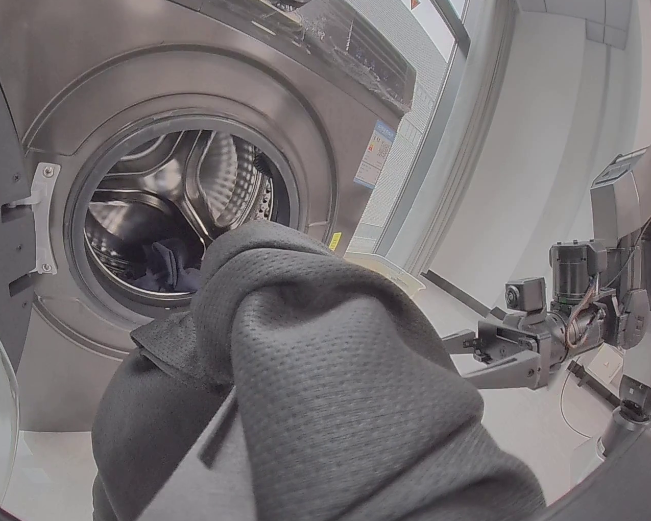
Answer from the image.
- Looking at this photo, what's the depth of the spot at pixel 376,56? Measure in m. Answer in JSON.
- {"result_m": 0.322}
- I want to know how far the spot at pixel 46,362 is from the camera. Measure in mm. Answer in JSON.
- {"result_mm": 238}
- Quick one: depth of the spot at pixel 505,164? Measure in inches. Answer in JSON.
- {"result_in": 79.8}
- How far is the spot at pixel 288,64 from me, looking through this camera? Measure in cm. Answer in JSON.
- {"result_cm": 25.4}
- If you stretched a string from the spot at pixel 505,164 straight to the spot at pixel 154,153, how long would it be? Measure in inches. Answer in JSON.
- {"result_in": 100.9}
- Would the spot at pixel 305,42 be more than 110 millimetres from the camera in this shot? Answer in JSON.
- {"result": true}
